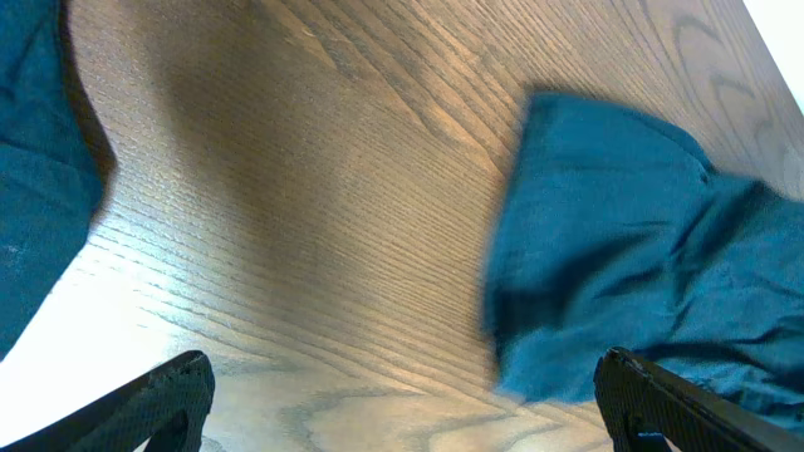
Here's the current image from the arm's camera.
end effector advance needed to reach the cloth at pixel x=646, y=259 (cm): 29.0
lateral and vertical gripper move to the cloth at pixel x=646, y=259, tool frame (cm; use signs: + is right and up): (+24.8, -14.2)
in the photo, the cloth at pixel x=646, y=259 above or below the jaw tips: above
